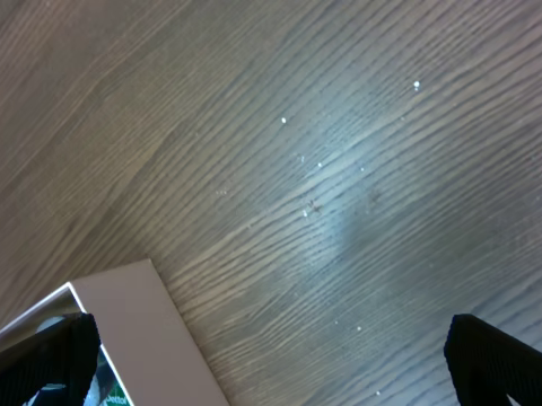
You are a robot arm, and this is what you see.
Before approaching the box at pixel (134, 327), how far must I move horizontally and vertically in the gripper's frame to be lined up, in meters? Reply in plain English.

It's 0.114 m left and 0.157 m down in the gripper's frame.

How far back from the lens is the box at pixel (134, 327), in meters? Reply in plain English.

It's about 0.312 m away.

